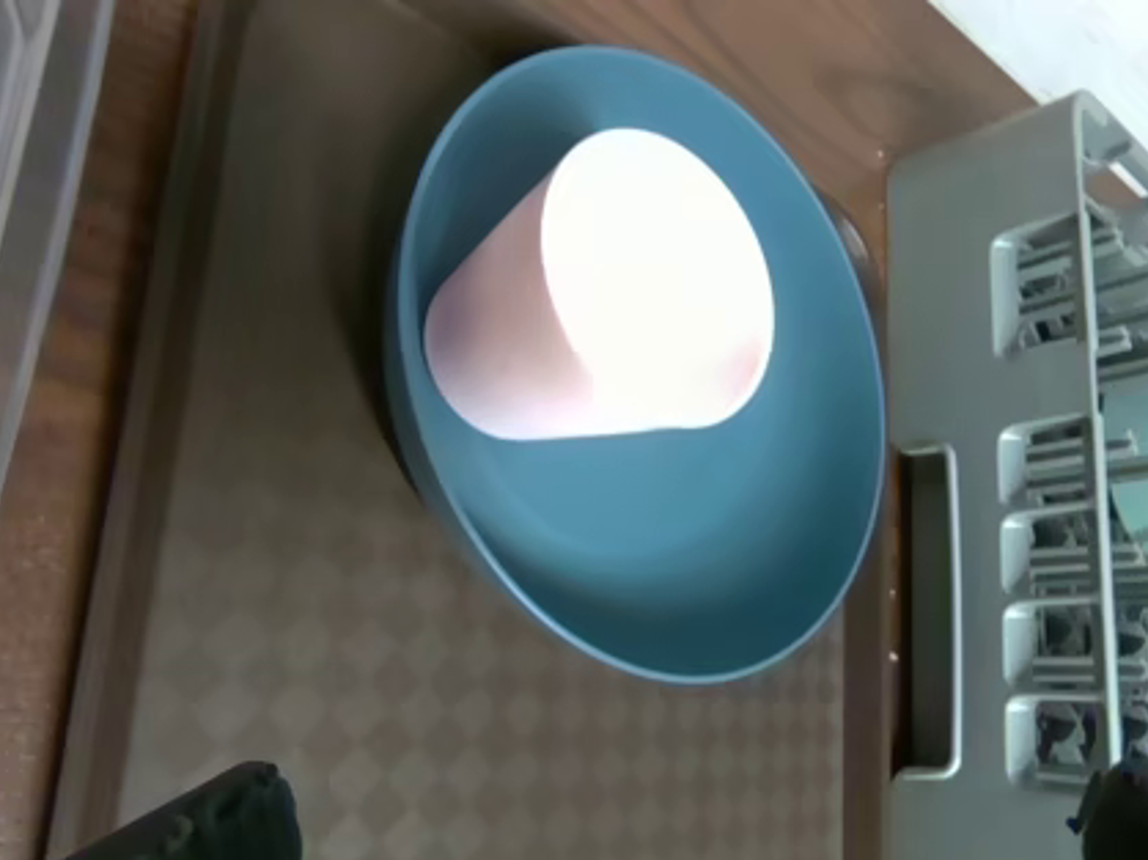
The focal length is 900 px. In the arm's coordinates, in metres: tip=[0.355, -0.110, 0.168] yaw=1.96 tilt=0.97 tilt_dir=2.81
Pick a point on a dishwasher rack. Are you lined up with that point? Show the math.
Dishwasher rack: at (1105, 655)
Spot straight below the gripper: (191, 734)
Error right in the image ≈ 0.302 m
Error up in the image ≈ 0.027 m
Image right, in the arm's axes = (cos(yaw), sin(yaw)) = (cos(1.96), sin(1.96)) = (-0.379, 0.925)
Image up, in the arm's axes = (-sin(yaw), cos(yaw)) = (-0.925, -0.379)
Move = error right × image right + error up × image up = 0.302 × (-0.379, 0.925) + 0.027 × (-0.925, -0.379) = (-0.139, 0.269) m
New position = tip + move = (0.355, -0.110) + (-0.139, 0.269) = (0.216, 0.159) m
Length of the move = √((-0.139)² + 0.269²) = 0.303 m
Lined up (within 0.02 m)? 0.303 ≥ 0.02, so no
